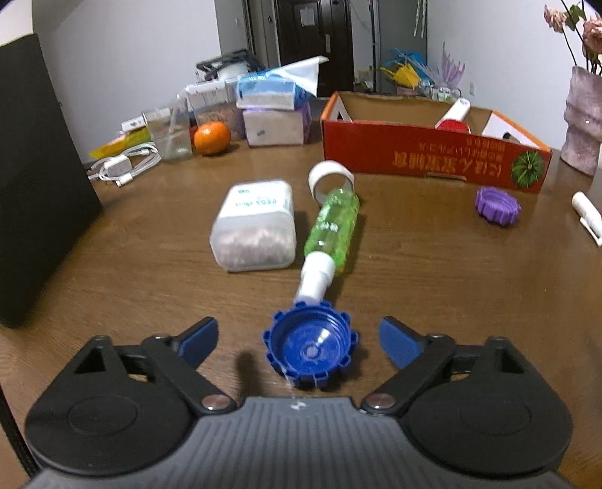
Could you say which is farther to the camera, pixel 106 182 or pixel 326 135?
pixel 106 182

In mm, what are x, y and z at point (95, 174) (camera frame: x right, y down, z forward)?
(-441, -164, 472)

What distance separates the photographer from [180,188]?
0.376m

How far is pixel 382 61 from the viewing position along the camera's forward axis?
2.349 metres

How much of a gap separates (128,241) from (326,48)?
477.1cm

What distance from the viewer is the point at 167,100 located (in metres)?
2.437

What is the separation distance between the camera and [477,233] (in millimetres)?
247

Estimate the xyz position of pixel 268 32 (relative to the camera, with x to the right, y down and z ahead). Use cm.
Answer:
(-47.8, -333.9, 333.0)

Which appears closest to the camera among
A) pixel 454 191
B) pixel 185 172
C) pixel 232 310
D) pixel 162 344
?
pixel 162 344

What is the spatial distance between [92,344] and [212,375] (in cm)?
10.2

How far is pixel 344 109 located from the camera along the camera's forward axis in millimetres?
492

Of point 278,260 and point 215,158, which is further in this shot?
point 215,158

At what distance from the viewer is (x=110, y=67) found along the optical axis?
2.134 meters

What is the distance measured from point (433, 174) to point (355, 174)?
10.5 centimetres

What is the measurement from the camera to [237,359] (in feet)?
0.570

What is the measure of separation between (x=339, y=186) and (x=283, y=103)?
0.218 meters

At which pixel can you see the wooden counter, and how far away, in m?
[150,286], 0.232 m

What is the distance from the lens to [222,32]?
2.051m
